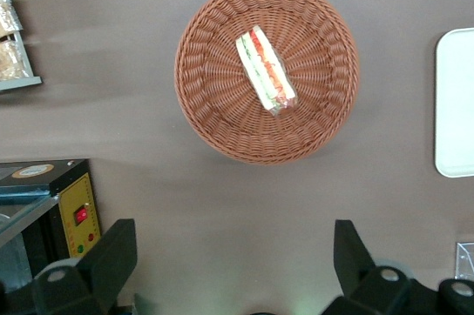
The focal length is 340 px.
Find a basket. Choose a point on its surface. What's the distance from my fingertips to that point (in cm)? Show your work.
Where the fingertips would meet: pixel (237, 224), depth ≈ 16.3 cm
Basket: pixel (311, 38), depth ≈ 56.5 cm
Forward = object depth - fingertip depth = 56.5 - 16.3 = 40.2 cm
Right of the fingertips ≈ 9.3 cm
Down from the fingertips ≈ -18.3 cm
Distance = √(forward² + right² + down²) = √(40.2² + 9.3² + (-18.3)²) = 45.1 cm
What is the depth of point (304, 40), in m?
0.565
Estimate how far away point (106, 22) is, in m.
0.577
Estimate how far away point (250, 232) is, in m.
0.662
